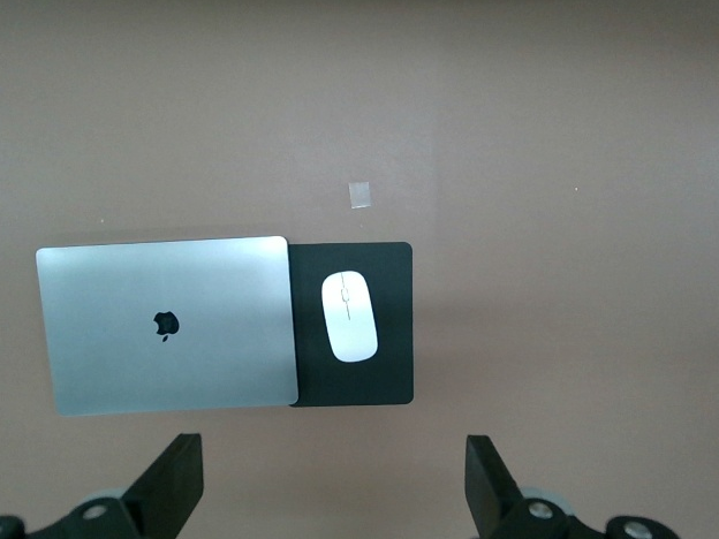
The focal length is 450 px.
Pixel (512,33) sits 0.524 metres from the camera.
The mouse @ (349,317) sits 0.533 metres from the camera.
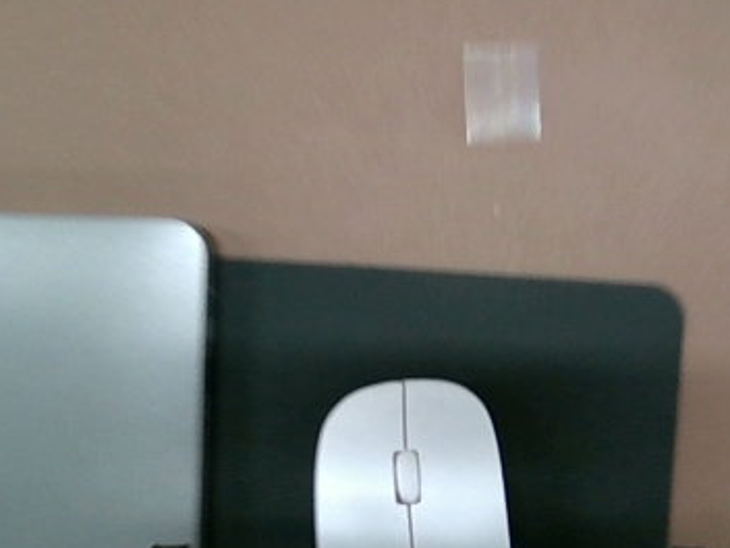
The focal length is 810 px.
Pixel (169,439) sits 0.258 metres from the camera.
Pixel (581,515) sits 0.249 metres from the camera.
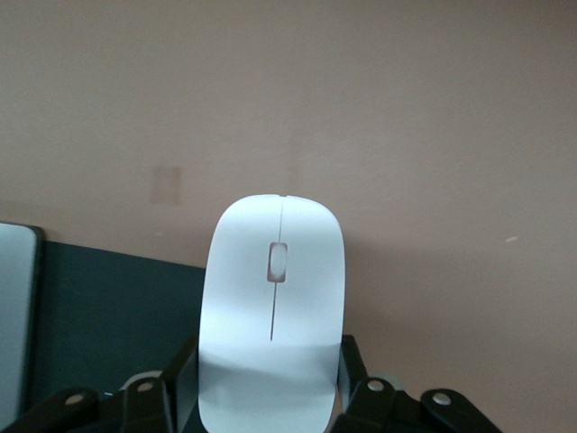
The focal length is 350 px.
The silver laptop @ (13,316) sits 0.266 metres from the camera.
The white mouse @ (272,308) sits 0.141 metres from the camera.
